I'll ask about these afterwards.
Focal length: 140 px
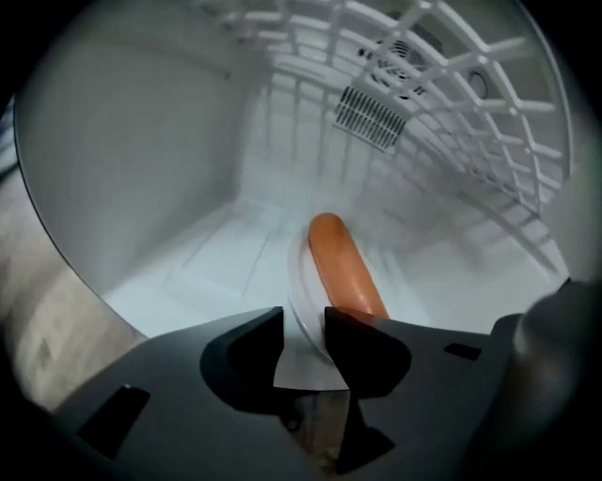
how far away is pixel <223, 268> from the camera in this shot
Approximately 11.5 cm
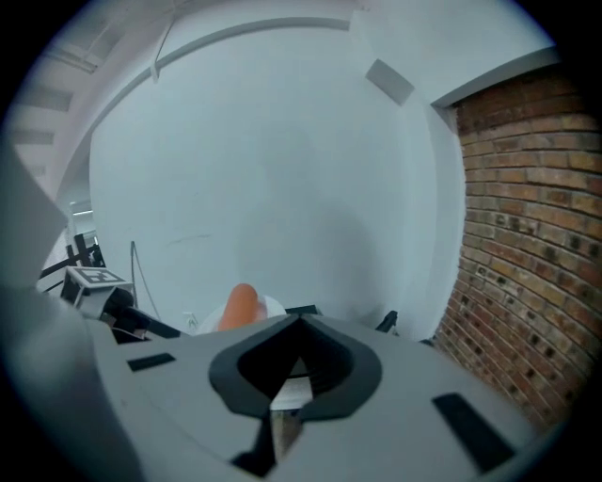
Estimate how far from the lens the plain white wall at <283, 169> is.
Approximately 53.6 cm
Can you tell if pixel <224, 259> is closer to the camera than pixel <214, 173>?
No
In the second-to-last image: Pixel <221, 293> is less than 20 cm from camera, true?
Yes
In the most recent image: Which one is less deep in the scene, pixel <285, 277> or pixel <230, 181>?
Pixel <230, 181>
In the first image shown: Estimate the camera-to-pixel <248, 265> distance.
Approximately 12.7 cm
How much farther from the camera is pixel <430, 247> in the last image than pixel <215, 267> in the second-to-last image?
39.9 cm
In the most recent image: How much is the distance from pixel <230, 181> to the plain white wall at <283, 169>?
Approximately 22.6 cm
